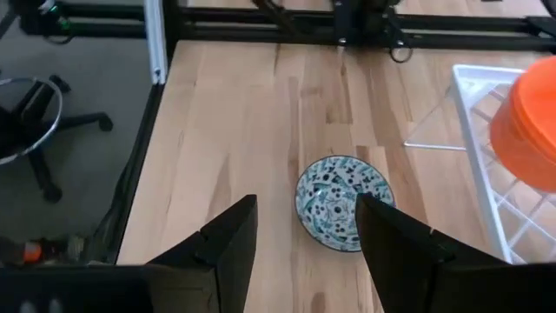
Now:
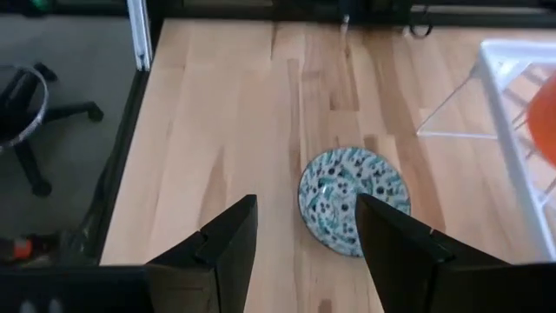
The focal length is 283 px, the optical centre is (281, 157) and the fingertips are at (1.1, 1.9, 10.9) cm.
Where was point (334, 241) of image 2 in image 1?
[327, 239]
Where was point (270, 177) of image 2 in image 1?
[270, 182]
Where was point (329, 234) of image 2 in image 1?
[323, 233]
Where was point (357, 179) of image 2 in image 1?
[349, 184]
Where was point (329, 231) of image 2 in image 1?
[323, 230]
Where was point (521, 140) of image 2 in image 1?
[485, 151]
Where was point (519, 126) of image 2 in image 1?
[484, 139]
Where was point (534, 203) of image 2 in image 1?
[491, 203]
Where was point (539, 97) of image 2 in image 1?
[498, 115]
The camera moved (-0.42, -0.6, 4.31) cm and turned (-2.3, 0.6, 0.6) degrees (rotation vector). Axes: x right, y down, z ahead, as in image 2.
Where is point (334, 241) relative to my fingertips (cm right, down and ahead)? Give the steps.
In image 1: (327, 239)
Lens distortion: small
Corrected for the turn = (327, 239) rotated by (2.3, -0.6, -0.6) degrees = (324, 226)
Parallax in y = 226 - 241 = -15 px
Pixels from centre = 226 - 157 = 69 px
Depth = (focal length * move down - pixels from centre * move ahead) / parallax = (283 * (-0.6) - 69 * 4.31) / (-15) = (-169.8 - 297.39) / (-15) = -467.19 / (-15) = 31.1 cm
Right of the camera = (x - centre x) * depth / focal length = (334 - 281) * 31.1 / 283 = 5.8 cm
Down from the camera = (y - centre y) * depth / focal length = (241 - 157) * 31.1 / 283 = 9.2 cm
From the fingertips = (right, down, depth) - fingertips = (5.8, 9.2, 31.1) - (1.1, 1.9, 10.9) = (4.7, 7.3, 20.2) cm
Would the fingertips close on that exact spot? no
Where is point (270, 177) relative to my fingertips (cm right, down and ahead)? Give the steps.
In image 1: (270, 182)
Lens distortion: small
Corrected for the turn = (270, 182) rotated by (2.3, -0.6, -0.6) degrees = (267, 171)
Parallax in y = 171 - 177 = -6 px, too small to triangulate
Estimated depth ≈ 36.6 cm
Right of the camera = (x - centre x) * depth / focal length = (270 - 281) * 36.6 / 283 = -1.4 cm
Down from the camera = (y - centre y) * depth / focal length = (177 - 157) * 36.6 / 283 = 2.6 cm
From the fingertips = (right, down, depth) - fingertips = (-1.4, 2.6, 36.6) - (1.1, 1.9, 10.9) = (-2.5, 0.7, 25.7) cm
Would the fingertips close on that exact spot? no
